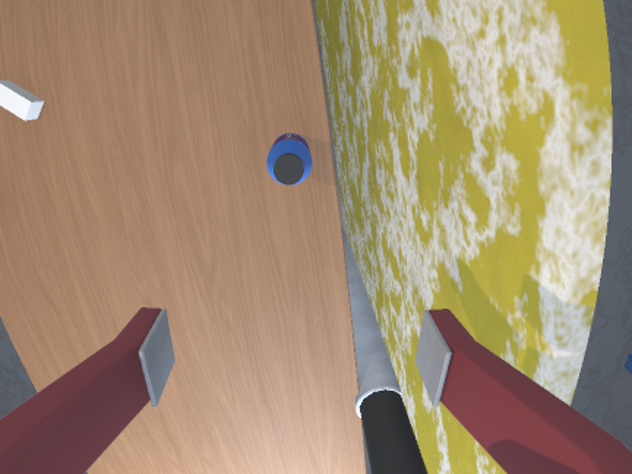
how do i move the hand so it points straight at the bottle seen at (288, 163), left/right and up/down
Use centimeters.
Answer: left 0.7 cm / up 0.5 cm
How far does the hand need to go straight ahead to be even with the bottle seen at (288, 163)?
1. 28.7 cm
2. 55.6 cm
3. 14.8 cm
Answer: 1.
